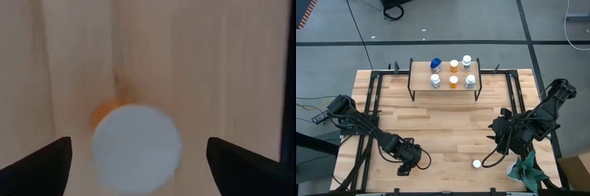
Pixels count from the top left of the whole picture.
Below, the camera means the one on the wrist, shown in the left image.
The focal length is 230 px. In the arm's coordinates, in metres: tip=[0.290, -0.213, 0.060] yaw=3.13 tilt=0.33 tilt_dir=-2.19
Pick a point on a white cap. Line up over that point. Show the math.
White cap: pixel (136, 164)
Where the gripper would land: (141, 147)
Offset right in the image ≈ -0.002 m
Offset up in the image ≈ -0.009 m
Image right, in the arm's axes = (cos(yaw), sin(yaw)) = (cos(3.13), sin(3.13)) = (-1.000, 0.012)
Image up, in the arm's axes = (-sin(yaw), cos(yaw)) = (-0.012, -1.000)
Move = offset right · image right + offset up · image up = -0.002 · (-1.000, 0.012) + (-0.009) · (-0.012, -1.000) = (0.002, 0.009) m
New position = tip + move = (0.290, -0.213) + (0.002, 0.009) = (0.292, -0.204) m
Length of the move = √(0.002² + 0.009²) = 0.009 m
Lined up to begin with (within 0.02 m)? 0.009 < 0.02, so yes
